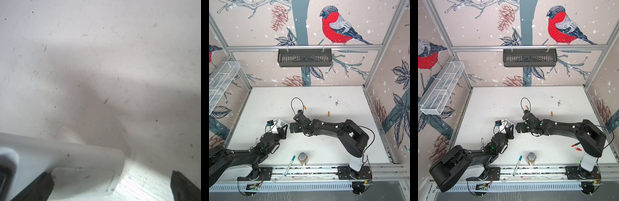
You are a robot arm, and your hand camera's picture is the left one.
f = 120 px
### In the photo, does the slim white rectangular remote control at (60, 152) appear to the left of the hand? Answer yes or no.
Yes.

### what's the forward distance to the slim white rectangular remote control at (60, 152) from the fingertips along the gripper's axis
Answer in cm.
1.2

